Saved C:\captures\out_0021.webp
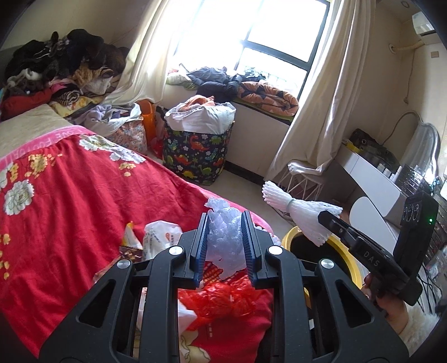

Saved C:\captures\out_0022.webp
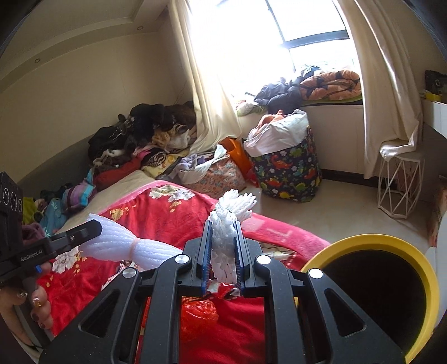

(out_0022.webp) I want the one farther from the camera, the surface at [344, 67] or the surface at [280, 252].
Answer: The surface at [344, 67] is the farther one.
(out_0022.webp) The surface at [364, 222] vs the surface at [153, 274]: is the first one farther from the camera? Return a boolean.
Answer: true
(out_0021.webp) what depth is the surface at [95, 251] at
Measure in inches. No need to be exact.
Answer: 7 in, roughly.
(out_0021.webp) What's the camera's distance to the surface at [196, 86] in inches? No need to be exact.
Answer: Roughly 57 in from the viewpoint.
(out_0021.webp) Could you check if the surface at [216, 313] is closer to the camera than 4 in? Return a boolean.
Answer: false
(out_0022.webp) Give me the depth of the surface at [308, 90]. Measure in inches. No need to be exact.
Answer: Approximately 43 in.
